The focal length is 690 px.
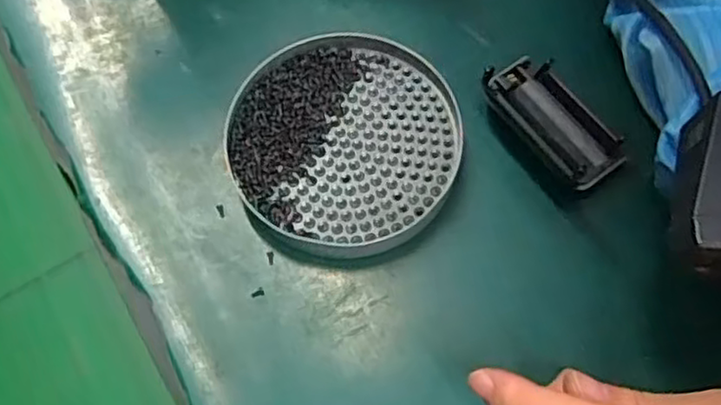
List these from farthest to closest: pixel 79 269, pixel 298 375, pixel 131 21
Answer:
1. pixel 131 21
2. pixel 79 269
3. pixel 298 375

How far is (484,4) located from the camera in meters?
0.388

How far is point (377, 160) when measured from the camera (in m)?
0.343

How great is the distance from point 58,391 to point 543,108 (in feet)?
0.898

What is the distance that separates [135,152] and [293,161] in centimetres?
8.4

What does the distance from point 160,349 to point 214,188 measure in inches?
3.24

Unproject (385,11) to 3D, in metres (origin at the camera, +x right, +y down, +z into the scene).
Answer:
(0.014, -0.107, 0.388)

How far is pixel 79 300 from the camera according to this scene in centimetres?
34.2

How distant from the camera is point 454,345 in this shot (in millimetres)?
319

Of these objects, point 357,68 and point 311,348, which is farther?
point 357,68

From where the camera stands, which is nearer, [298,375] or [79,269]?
[298,375]

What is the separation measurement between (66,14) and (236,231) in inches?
6.44

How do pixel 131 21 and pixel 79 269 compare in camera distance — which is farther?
pixel 131 21

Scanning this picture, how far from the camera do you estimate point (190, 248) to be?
0.338 metres

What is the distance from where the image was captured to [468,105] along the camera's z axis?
0.364m

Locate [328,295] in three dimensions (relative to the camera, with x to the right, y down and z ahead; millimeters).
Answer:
(-15, 44, 330)

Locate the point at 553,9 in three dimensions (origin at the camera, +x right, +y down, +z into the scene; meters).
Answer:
(0.108, -0.109, 0.387)

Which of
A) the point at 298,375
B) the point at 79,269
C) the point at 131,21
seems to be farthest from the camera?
the point at 131,21

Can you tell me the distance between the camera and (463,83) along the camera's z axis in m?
0.367

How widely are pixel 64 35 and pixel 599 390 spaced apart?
1.070 feet

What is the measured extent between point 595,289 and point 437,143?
0.340 feet

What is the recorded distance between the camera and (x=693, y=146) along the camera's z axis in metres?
0.261

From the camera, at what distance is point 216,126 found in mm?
366
